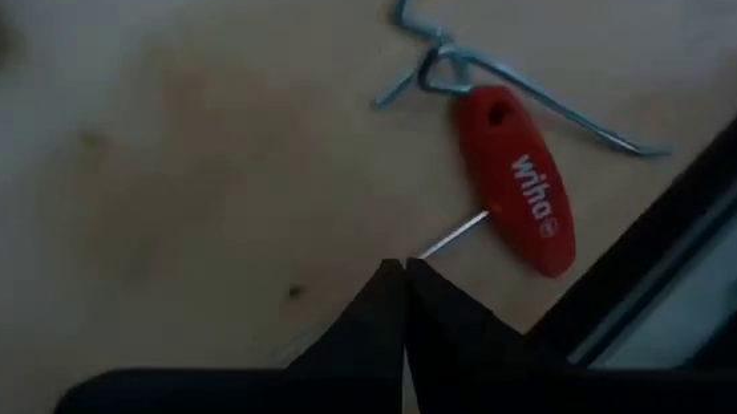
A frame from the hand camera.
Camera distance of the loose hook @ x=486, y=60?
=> 13.8 centimeters
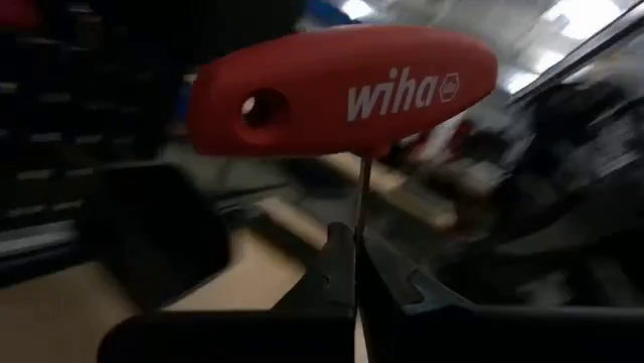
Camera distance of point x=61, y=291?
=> 27.3 centimeters
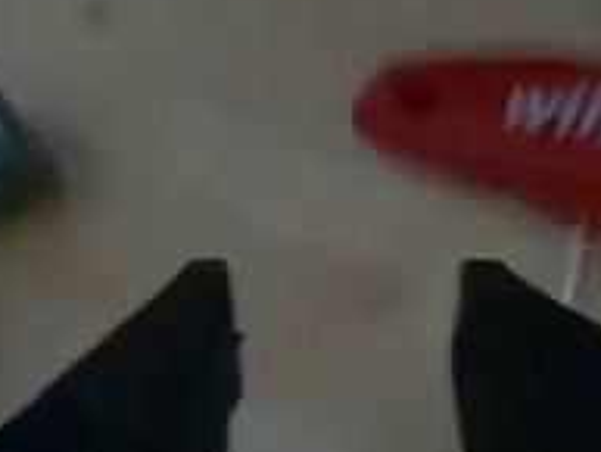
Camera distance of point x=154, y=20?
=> 19.8 centimeters
